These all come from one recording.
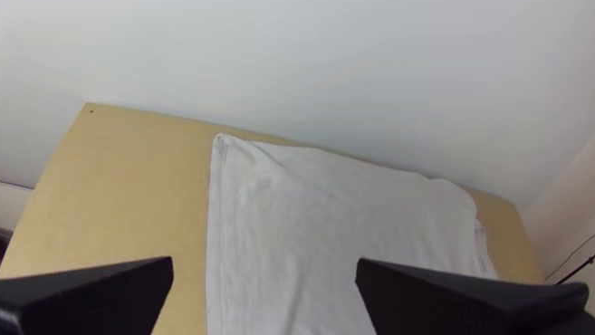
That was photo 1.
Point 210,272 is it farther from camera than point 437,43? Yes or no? No
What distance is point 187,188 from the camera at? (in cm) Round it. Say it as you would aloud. Forty-seven centimetres
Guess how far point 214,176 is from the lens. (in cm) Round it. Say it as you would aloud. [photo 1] Fifty-one centimetres
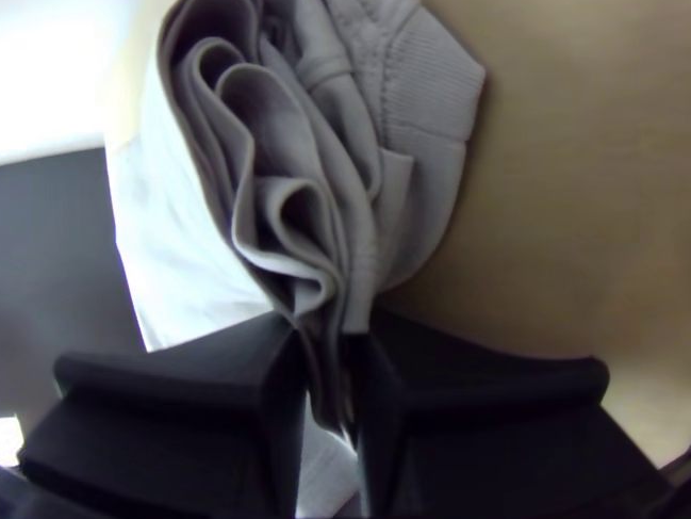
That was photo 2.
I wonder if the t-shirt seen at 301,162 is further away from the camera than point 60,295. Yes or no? No
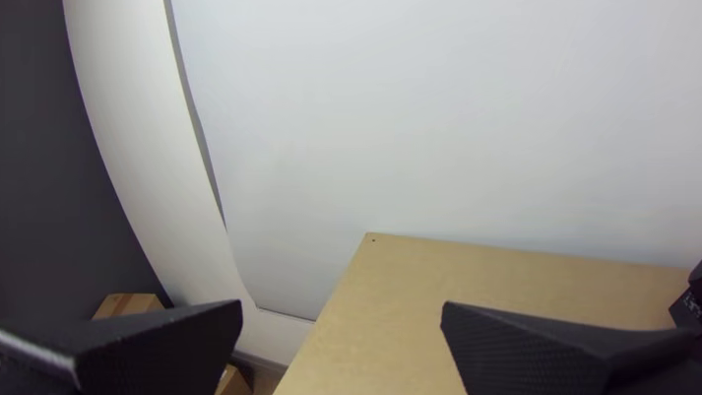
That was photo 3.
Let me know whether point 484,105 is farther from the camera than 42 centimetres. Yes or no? Yes
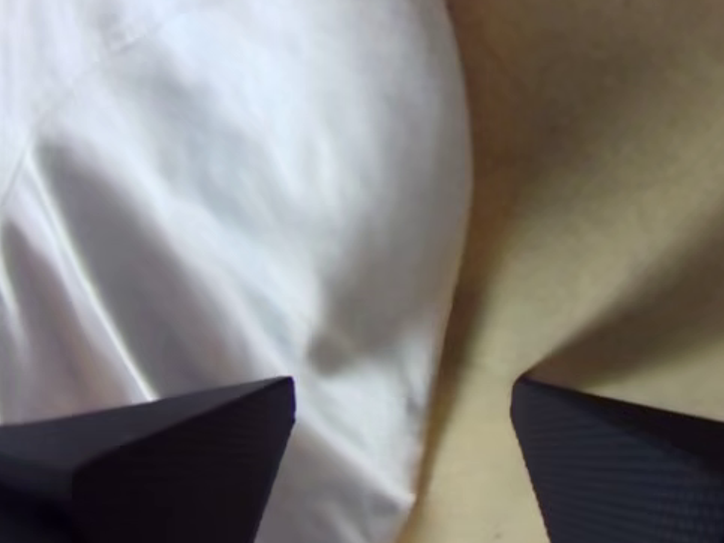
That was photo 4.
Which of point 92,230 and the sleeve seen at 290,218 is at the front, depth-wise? The sleeve seen at 290,218
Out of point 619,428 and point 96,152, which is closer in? Point 619,428
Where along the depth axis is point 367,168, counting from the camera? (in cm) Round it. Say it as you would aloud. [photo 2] Eight centimetres
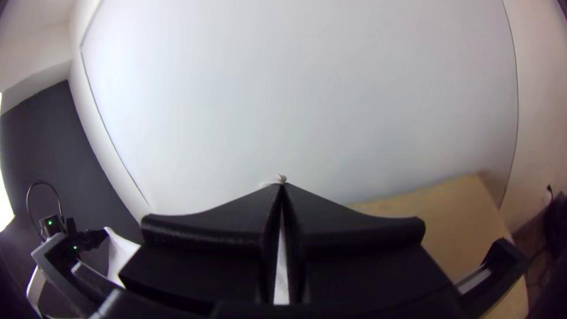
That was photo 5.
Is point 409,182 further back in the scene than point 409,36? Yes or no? Yes
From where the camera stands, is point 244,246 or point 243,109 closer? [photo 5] Point 244,246
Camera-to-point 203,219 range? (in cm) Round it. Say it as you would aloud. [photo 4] Twelve centimetres
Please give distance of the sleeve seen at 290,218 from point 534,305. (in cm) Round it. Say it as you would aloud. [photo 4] Five centimetres
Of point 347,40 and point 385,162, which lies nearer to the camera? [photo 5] Point 347,40
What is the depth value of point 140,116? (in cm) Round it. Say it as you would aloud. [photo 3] Eighty-four centimetres
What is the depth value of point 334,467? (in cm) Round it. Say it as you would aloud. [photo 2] Thirteen centimetres
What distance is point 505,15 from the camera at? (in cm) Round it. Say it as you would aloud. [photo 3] Forty-four centimetres
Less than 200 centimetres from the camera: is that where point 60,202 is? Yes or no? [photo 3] Yes
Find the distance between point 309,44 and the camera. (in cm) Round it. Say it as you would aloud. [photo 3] Fifty-eight centimetres
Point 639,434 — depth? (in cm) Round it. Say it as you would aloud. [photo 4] Six centimetres
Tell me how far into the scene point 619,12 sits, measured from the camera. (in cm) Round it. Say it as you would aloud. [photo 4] Seven centimetres
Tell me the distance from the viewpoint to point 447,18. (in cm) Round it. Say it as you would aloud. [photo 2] Seven centimetres
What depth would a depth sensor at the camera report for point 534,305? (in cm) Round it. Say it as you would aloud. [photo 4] Ten centimetres
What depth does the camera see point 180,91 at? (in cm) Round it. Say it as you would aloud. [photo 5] Sixty-one centimetres
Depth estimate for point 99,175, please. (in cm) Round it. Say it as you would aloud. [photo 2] One hundred thirty-eight centimetres
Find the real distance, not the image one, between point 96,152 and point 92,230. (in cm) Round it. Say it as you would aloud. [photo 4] Two centimetres
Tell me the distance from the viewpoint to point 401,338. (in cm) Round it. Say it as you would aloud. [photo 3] Forty-eight centimetres
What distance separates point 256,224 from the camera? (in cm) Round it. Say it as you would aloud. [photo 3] Eighty-six centimetres
